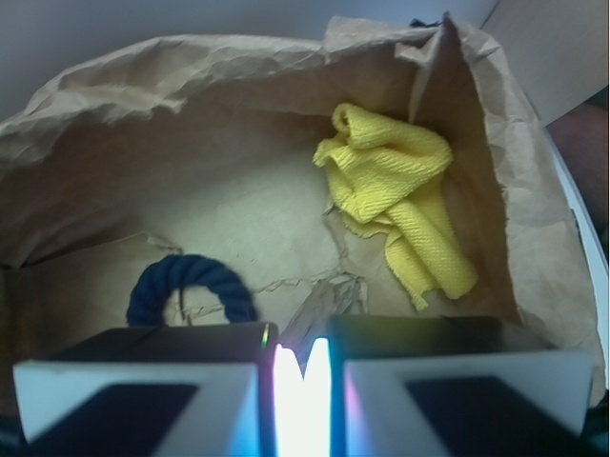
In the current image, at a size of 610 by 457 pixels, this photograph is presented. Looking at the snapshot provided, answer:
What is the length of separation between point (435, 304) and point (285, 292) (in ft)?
0.277

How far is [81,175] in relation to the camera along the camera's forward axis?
14.9cm

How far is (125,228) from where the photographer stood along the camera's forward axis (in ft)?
0.631

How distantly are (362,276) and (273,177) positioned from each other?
3.18 inches

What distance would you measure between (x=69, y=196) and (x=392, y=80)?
0.165 metres

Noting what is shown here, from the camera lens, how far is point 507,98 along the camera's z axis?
7.7 cm

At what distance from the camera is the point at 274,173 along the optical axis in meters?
0.196

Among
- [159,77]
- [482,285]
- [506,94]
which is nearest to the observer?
[506,94]

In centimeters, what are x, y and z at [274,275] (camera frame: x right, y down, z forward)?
(-0.9, 2.5, 18.7)

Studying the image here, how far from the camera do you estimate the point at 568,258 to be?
80 millimetres

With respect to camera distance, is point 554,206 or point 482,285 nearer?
point 554,206

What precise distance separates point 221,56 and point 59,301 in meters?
0.176

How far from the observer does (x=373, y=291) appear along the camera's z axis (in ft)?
0.588

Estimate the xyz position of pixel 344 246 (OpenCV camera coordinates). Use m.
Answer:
(0.033, 0.008, 0.187)

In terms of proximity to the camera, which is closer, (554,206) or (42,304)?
(554,206)

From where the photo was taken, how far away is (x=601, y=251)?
0.656 feet

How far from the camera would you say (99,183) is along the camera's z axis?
166 millimetres

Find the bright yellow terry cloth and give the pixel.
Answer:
(396, 190)
